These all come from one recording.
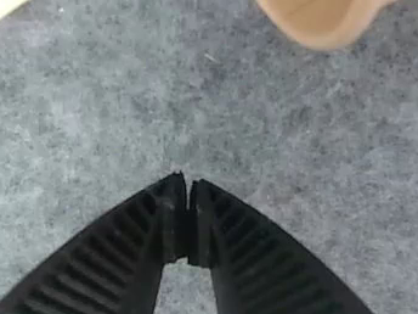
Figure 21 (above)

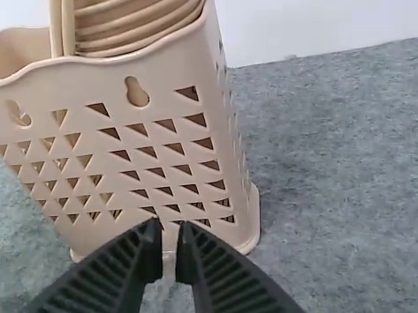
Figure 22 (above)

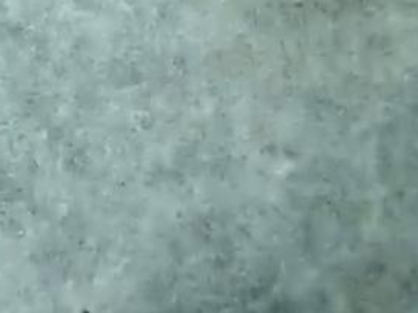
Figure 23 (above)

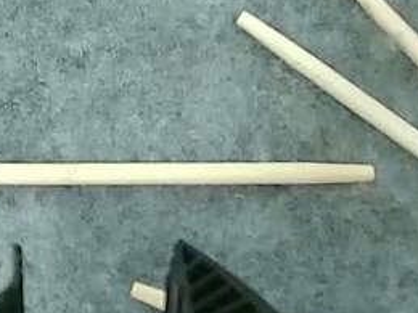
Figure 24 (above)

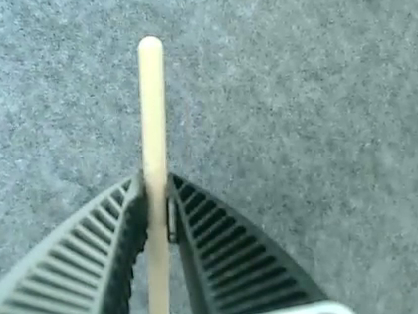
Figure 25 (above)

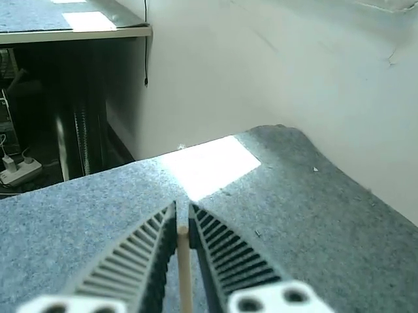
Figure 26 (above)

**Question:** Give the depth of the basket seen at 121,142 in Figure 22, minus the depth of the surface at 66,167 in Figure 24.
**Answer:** 5.3 centimetres.

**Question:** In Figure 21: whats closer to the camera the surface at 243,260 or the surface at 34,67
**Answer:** The surface at 243,260.

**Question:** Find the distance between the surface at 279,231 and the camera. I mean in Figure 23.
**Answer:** 15.4 centimetres.

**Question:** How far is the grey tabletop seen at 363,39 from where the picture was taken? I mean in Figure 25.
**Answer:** 23.9 centimetres.

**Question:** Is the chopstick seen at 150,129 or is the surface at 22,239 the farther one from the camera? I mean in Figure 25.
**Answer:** The surface at 22,239.

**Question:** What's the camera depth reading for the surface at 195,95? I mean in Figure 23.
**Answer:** 16.3 centimetres.

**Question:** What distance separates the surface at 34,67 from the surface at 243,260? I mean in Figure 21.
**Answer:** 6.5 centimetres.

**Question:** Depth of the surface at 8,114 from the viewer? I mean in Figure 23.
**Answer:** 16.5 centimetres.

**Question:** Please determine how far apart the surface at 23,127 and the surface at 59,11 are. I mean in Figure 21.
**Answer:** 2.8 centimetres.

